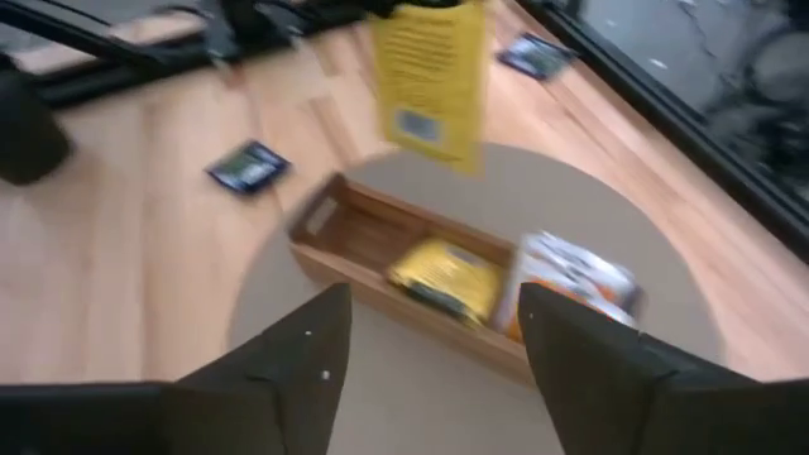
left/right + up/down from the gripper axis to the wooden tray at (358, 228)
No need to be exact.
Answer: Left: 5 cm, down: 7 cm.
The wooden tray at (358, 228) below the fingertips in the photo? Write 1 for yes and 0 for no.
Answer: 0.
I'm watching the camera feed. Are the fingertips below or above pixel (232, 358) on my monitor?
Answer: Above.
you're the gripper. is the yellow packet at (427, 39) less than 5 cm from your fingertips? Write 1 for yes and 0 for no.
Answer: 0
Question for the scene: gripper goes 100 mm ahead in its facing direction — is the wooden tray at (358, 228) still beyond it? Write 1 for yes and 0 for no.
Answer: 1
